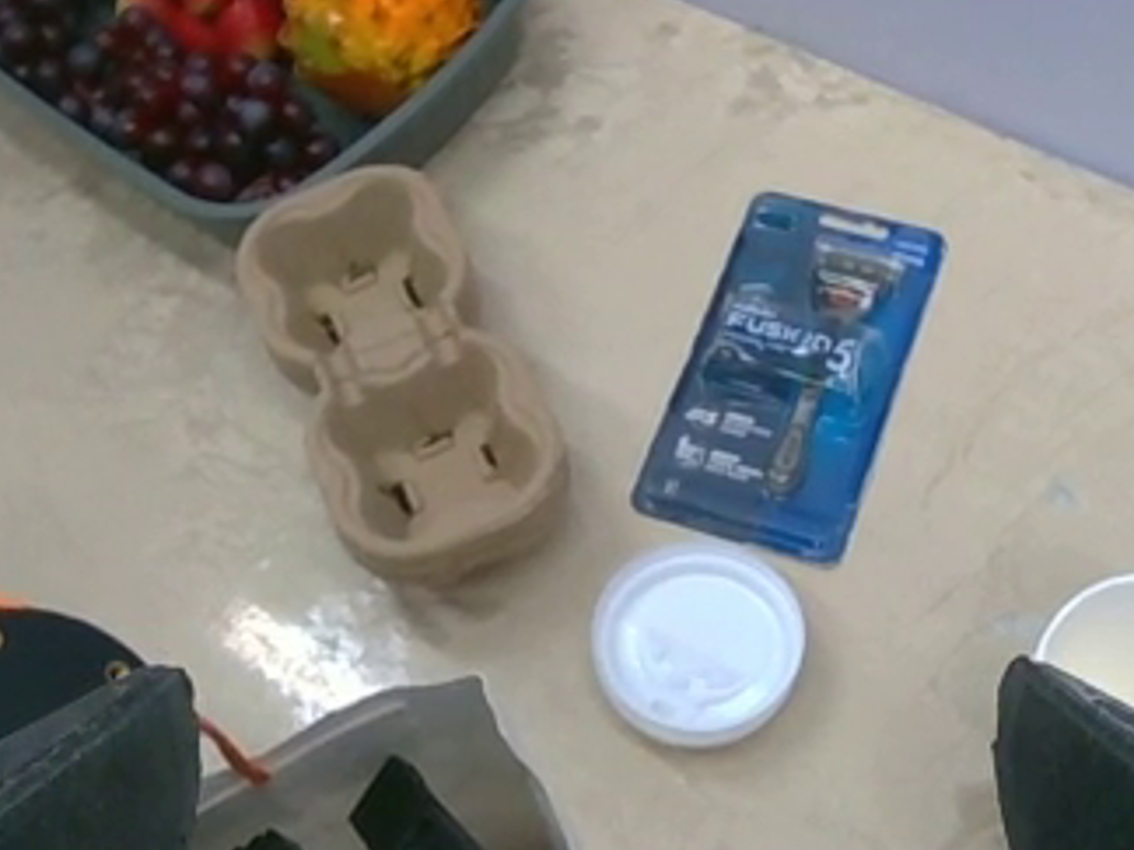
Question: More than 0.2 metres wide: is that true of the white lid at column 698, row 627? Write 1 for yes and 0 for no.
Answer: 0

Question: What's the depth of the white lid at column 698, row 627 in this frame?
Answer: 61.4 centimetres

